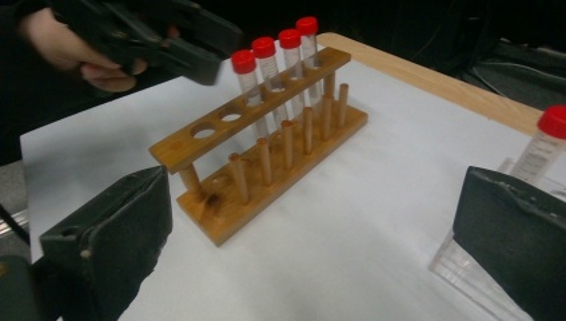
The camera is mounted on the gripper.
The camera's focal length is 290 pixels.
### Are the camera and pixel (x=449, y=142) separated by more than 100 millimeters?
Yes.

### Measure the straight-line distance from pixel (x=535, y=64) to pixel (x=367, y=281).
About 2013 millimeters.

### Let me know how far beyond pixel (x=367, y=281) pixel (x=385, y=70) sits along the viewing direction.
About 278 millimeters.

### what is distance of pixel (x=371, y=72) to the camera
About 466 millimeters.

